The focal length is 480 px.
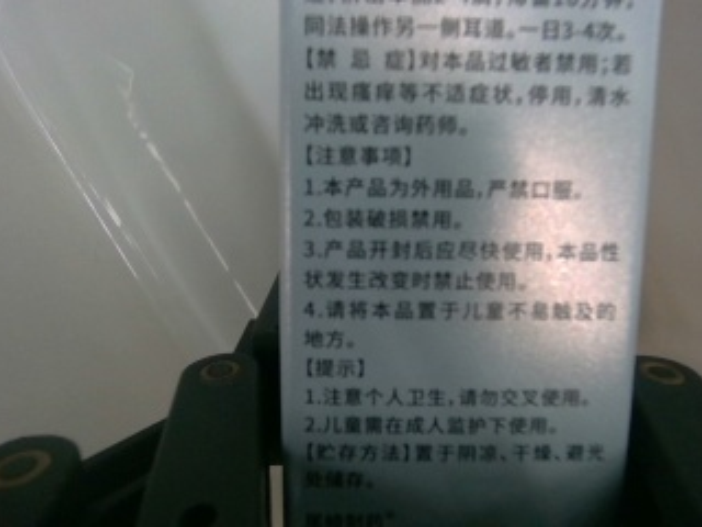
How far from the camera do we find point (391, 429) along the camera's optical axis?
6.4cm

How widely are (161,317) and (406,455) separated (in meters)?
0.13

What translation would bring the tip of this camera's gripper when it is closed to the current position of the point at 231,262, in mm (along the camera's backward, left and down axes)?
(-53, 54, -7)

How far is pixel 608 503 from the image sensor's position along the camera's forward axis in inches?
2.53

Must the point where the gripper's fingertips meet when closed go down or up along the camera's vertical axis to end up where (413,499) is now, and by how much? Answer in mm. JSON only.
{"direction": "down", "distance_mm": 26}

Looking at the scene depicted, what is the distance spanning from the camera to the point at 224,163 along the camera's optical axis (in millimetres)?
161

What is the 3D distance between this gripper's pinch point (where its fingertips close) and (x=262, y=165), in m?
0.08

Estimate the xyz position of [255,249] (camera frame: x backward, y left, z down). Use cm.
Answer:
(-16.5, 3.2, -0.5)

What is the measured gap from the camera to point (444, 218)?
0.06 m

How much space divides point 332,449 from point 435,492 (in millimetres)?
16

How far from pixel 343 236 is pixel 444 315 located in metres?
0.02

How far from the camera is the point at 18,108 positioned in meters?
0.16

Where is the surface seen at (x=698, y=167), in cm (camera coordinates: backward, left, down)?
(-16.3, -12.3, -3.4)

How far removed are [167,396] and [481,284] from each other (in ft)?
0.47

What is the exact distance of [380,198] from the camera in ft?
0.20

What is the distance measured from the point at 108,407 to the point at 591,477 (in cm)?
16.1

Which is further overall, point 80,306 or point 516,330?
point 80,306

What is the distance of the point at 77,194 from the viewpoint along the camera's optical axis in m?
0.16

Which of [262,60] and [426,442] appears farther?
[262,60]

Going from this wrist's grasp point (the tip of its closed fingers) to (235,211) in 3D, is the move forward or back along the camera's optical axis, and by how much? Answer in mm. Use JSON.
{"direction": "forward", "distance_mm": 51}

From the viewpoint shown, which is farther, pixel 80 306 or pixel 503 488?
pixel 80 306

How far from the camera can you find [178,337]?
0.551 feet

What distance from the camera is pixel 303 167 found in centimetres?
6.1

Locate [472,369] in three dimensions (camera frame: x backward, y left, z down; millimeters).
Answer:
(-62, -16, 14)

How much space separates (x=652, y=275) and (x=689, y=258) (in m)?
0.01
